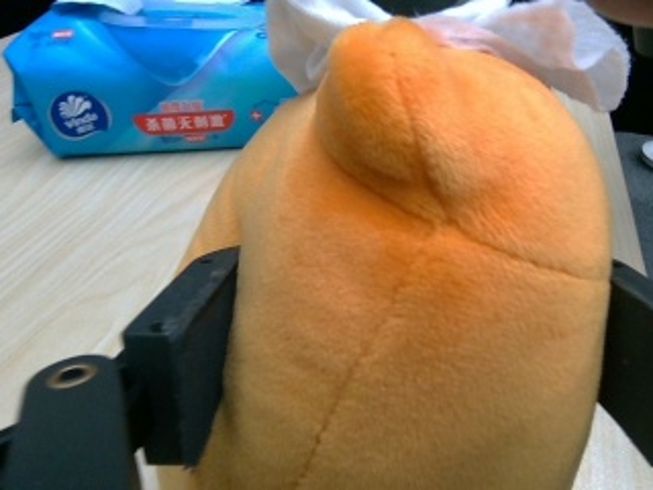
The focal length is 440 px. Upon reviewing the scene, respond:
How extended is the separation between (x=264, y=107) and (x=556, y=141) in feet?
0.783

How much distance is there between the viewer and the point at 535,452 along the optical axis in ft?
0.198

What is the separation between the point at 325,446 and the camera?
63 millimetres

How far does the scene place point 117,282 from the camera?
0.220 m

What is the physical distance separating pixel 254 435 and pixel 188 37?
0.257m

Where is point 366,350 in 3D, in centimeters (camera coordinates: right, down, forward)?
(0.6, 1.5, 6.1)

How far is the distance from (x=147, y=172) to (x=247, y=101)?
0.078 m

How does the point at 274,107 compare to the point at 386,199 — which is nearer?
the point at 386,199

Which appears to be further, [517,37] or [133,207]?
[133,207]

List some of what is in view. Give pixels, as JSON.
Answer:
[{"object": "wipe", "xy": [531, 35]}]

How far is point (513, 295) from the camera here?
58 millimetres

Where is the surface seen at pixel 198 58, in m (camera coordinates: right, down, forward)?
(-0.074, -0.109, 0.265)

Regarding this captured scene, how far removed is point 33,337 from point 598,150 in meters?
0.335

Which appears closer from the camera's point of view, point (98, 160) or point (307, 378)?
point (307, 378)

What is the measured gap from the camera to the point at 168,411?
6.6cm

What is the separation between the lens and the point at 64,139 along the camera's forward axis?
0.949ft

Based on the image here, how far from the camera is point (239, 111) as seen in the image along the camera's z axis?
0.919 feet

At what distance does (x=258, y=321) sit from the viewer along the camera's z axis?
0.069m
